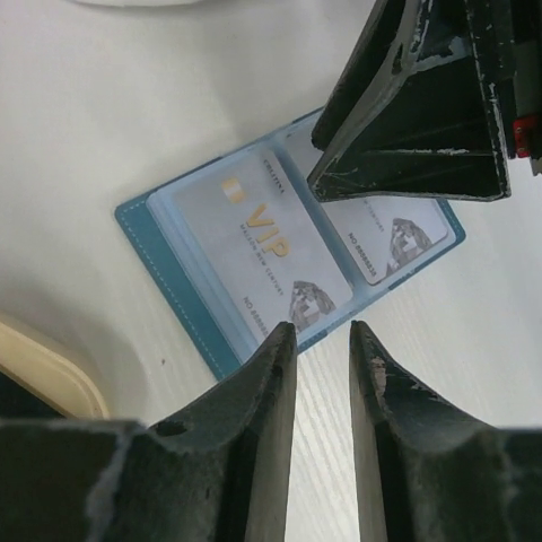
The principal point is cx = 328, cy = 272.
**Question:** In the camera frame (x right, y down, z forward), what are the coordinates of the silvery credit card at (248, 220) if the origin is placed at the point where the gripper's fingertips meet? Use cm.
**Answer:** (-3.6, -4.3, 8.5)

